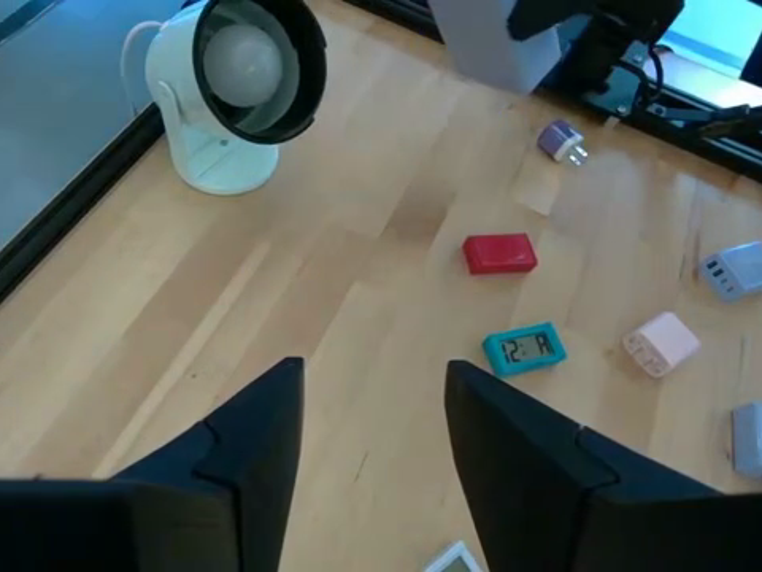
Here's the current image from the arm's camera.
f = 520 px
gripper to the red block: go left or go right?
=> Right
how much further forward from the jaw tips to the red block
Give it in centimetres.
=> 36.7 cm
